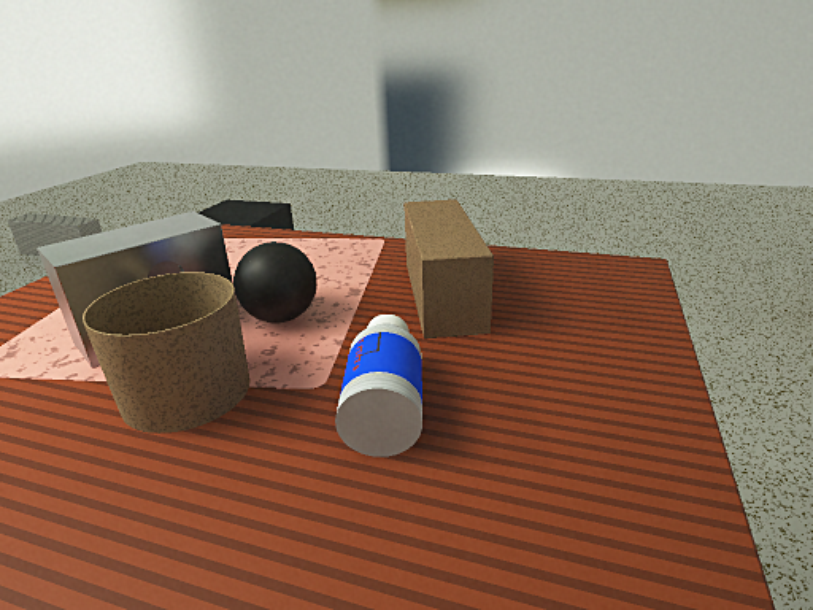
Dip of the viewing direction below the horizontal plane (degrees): 27
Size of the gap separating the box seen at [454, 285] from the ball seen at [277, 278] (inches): 3.2
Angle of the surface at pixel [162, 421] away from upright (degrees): 2
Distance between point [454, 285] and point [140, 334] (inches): 8.3
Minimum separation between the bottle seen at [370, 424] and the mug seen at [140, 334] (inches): 2.8
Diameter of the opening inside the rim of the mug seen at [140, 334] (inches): 3.3
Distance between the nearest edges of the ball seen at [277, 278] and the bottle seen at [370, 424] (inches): 2.9
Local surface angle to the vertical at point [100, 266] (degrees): 0
